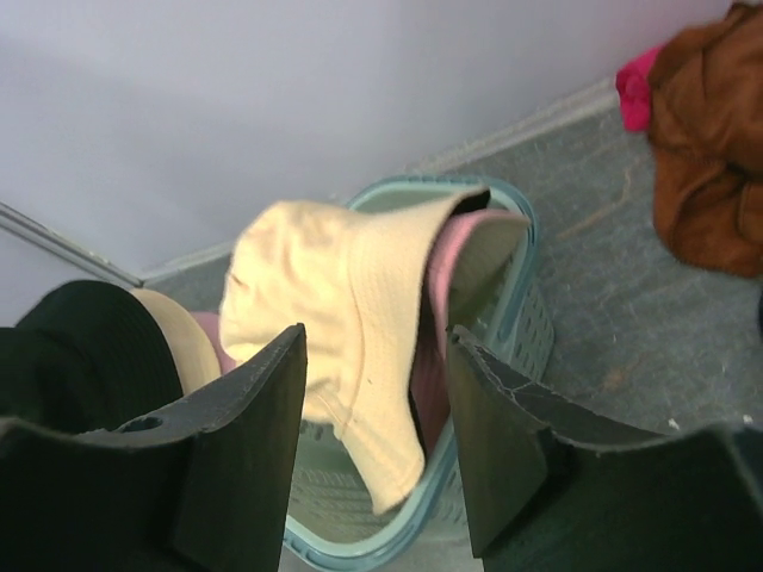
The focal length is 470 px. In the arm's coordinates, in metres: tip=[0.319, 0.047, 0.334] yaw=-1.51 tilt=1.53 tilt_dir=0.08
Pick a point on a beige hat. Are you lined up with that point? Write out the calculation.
Beige hat: at (332, 268)
Where the gripper would land if lowered straight down: (584, 510)
Offset right in the picture: about -0.063 m
Offset up in the picture: about 0.092 m
Picture right, in the arm's axes = (cos(yaw), sin(yaw)) = (cos(-1.51), sin(-1.51)) = (0.061, -0.998)
Picture up, in the arm's axes = (-sin(yaw), cos(yaw)) = (0.998, 0.061)
Move = offset right * picture right + offset up * picture up = -0.063 * (0.061, -0.998) + 0.092 * (0.998, 0.061) = (0.088, 0.068) m
New position = tip + move = (0.319, 0.047) + (0.088, 0.068) = (0.407, 0.115) m
Length of the move = sqrt(0.088^2 + 0.068^2) = 0.111 m
Lined up (within 0.02 m)? 0.111 >= 0.02, so no
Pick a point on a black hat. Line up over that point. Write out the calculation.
Black hat: at (86, 362)
Where the gripper would land if lowered straight down: (584, 510)
Offset right in the picture: about -0.332 m
Offset up in the picture: about 0.108 m
Picture right, in the arm's axes = (cos(yaw), sin(yaw)) = (cos(-1.51), sin(-1.51)) = (0.061, -0.998)
Picture up, in the arm's axes = (-sin(yaw), cos(yaw)) = (0.998, 0.061)
Move = offset right * picture right + offset up * picture up = -0.332 * (0.061, -0.998) + 0.108 * (0.998, 0.061) = (0.088, 0.338) m
New position = tip + move = (0.319, 0.047) + (0.088, 0.338) = (0.407, 0.385) m
Length of the move = sqrt(0.088^2 + 0.338^2) = 0.349 m
Lined up before the move (within 0.02 m)? 0.349 >= 0.02, so no
